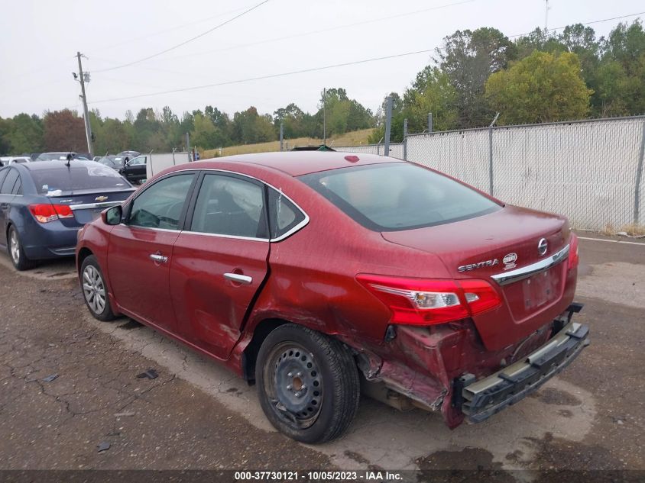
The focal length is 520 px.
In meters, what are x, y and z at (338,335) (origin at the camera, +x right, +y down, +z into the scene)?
(0.08, 0.48, 2.67)

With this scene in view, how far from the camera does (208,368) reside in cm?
410

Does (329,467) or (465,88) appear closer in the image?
(329,467)

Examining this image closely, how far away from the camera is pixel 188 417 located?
11.1ft

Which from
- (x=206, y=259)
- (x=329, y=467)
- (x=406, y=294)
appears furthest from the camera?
(x=206, y=259)

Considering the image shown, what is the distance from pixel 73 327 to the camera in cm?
506

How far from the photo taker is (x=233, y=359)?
332cm

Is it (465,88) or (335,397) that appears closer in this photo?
(335,397)

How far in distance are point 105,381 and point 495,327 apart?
292 cm

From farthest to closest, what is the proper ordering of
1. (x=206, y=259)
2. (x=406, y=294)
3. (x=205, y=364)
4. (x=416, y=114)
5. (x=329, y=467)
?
(x=416, y=114) → (x=205, y=364) → (x=206, y=259) → (x=329, y=467) → (x=406, y=294)

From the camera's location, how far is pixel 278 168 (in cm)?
331

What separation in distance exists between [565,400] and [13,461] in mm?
3382

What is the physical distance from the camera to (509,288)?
2559 millimetres

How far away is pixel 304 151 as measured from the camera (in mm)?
4055

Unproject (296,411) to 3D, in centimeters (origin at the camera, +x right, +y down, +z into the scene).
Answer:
(-15, 98, 300)

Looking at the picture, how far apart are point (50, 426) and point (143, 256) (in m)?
1.31

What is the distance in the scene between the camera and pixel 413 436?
10.1 feet

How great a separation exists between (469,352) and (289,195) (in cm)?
134

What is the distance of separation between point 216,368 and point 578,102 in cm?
5119

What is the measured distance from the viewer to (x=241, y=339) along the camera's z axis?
3.25 metres

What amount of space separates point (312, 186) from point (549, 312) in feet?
4.91

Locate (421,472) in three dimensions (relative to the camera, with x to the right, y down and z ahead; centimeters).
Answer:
(52, 122, 274)
